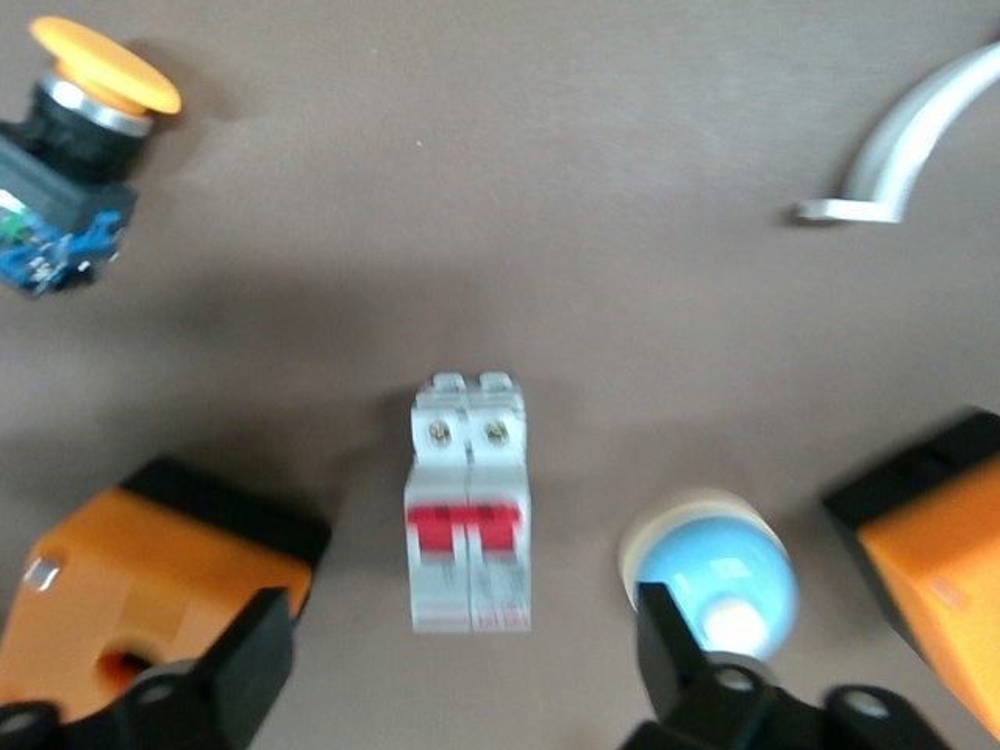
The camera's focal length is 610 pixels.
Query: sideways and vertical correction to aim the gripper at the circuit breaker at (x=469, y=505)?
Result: Right 0.1 cm, up 2.2 cm.
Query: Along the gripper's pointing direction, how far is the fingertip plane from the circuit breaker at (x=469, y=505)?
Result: Roughly 1.0 cm.
